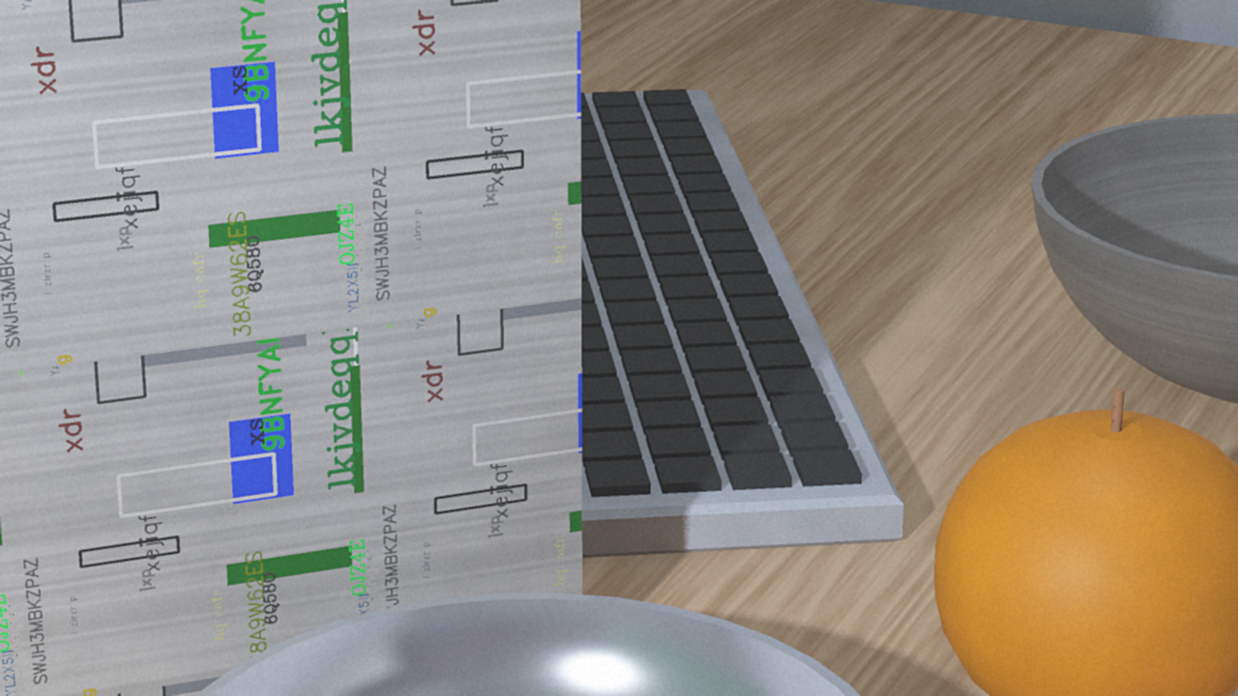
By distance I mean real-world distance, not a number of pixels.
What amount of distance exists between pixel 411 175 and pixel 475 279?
0.101 feet

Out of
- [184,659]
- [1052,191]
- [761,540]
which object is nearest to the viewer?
[184,659]

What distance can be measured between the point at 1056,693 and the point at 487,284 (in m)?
0.159

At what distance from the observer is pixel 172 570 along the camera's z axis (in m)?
0.688

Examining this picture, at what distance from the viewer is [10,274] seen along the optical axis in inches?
25.53

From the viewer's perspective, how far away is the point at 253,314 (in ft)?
2.203

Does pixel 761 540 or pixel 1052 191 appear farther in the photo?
pixel 1052 191

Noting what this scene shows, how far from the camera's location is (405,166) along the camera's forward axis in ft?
2.201

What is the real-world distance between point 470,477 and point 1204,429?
0.865 ft

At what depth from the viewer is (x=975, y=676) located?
27.42 inches

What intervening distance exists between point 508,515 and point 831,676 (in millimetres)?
102

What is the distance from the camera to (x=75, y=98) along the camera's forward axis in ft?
2.097

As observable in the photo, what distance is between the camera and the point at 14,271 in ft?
2.128

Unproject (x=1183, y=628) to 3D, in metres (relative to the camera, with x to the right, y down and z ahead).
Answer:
(0.126, 0.063, 0.666)

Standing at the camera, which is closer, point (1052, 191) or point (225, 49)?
point (225, 49)

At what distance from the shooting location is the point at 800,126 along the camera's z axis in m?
1.126

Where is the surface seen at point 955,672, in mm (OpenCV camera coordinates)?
(83, 80, 736)

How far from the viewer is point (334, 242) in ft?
2.203

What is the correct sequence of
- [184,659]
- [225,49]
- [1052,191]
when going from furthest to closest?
[1052,191] → [184,659] → [225,49]

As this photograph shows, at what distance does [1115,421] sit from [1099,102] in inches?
19.05

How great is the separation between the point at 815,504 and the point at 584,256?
0.627 feet

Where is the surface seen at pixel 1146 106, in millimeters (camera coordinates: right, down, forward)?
(202, -93, 1149)
